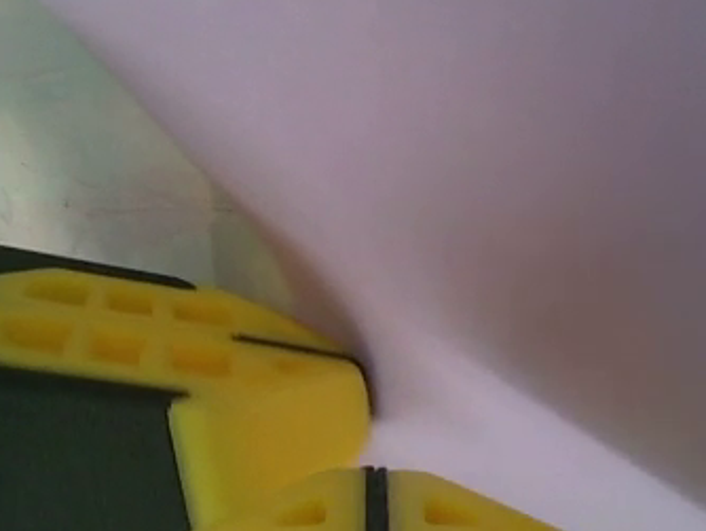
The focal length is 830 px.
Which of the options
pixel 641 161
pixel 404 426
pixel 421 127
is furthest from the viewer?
pixel 404 426

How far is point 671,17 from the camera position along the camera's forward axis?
0.288 feet

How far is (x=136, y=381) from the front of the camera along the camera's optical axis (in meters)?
0.117

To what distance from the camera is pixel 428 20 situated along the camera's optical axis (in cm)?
11.0

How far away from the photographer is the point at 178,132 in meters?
0.158

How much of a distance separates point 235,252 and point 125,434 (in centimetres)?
5.2

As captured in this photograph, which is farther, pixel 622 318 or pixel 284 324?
pixel 284 324

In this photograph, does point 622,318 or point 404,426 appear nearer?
point 622,318

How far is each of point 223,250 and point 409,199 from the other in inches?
1.98

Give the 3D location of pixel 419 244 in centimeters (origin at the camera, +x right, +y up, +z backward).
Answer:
(1.0, 0.3, -12.6)

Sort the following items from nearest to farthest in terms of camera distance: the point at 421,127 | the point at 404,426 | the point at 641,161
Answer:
the point at 641,161
the point at 421,127
the point at 404,426

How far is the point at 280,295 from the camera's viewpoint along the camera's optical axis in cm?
15.3

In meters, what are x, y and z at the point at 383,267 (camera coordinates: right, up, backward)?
(0.005, 0.000, -0.132)

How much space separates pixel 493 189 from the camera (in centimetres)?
11.2

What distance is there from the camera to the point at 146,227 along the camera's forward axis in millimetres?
178

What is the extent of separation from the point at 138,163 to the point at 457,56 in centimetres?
8.7

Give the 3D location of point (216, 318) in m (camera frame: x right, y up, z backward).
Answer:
(-0.024, -0.009, -0.146)

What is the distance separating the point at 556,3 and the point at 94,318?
0.083 meters

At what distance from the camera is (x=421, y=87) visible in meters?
0.115

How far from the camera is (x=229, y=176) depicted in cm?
15.2

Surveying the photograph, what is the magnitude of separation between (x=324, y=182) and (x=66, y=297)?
0.158 feet

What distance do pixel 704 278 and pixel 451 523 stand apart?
1.65 inches

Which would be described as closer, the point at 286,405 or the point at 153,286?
the point at 286,405
